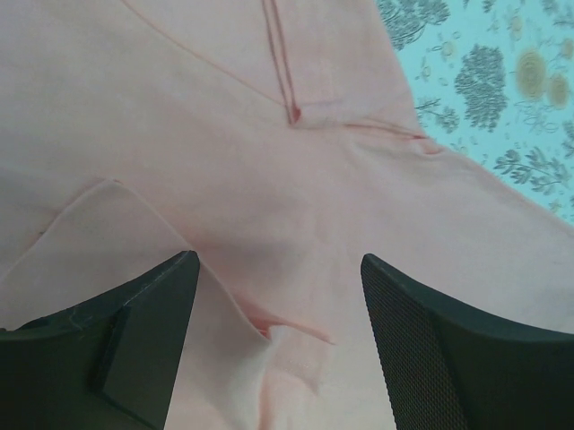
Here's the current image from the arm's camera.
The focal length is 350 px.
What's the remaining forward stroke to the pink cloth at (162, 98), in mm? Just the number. 66
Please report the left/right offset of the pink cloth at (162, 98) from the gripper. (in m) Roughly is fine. 0.05 to the left
